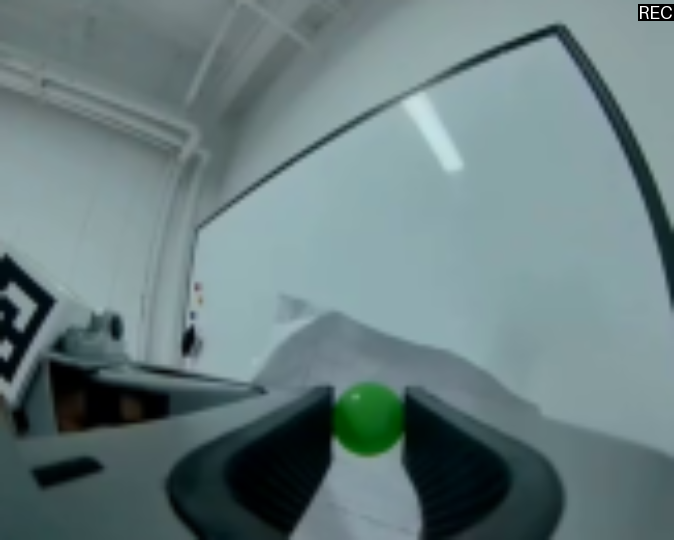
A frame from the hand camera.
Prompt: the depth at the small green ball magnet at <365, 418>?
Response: roughly 10.1 cm

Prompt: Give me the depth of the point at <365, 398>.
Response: roughly 10.5 cm

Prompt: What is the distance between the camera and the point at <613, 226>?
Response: roughly 18.9 cm

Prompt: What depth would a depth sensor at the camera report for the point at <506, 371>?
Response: roughly 24.4 cm

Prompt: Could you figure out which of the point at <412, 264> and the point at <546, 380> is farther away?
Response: the point at <412, 264>

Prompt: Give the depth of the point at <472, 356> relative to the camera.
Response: roughly 27.2 cm

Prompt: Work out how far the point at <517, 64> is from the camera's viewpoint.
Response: roughly 27.2 cm

